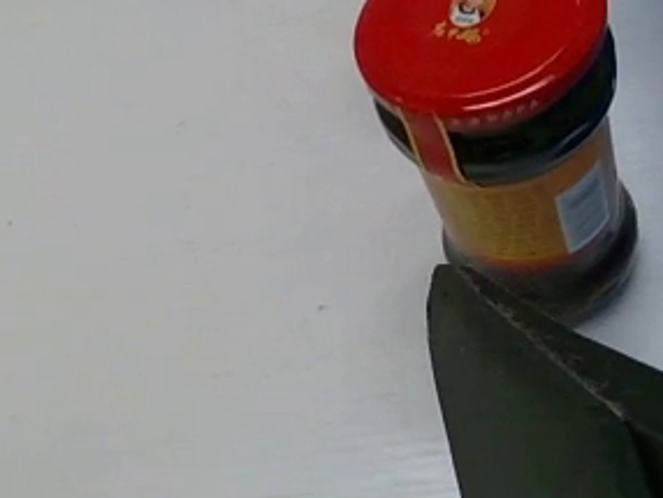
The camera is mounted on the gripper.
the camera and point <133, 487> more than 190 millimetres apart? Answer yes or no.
Yes.

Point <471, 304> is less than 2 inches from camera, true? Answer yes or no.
No.

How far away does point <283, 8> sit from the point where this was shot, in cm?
Around 46.4 centimetres.

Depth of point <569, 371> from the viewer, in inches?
Around 3.9 inches.

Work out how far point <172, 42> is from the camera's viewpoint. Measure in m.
Around 0.479 metres.

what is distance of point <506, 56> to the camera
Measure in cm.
Around 23.4 centimetres.

